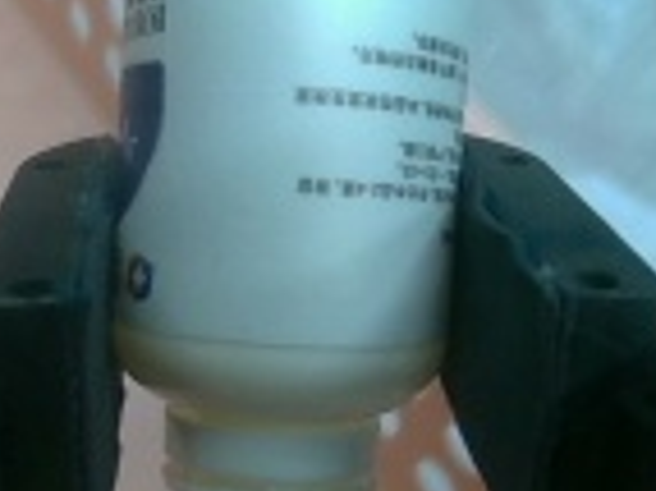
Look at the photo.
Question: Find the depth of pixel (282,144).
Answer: About 9.2 centimetres.

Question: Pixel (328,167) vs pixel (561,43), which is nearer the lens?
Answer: Pixel (328,167).

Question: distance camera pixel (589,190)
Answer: About 24.0 centimetres.

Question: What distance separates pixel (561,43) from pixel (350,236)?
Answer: About 18.4 centimetres.

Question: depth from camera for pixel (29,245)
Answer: About 8.4 centimetres.

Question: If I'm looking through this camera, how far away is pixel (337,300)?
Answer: About 9.4 centimetres.

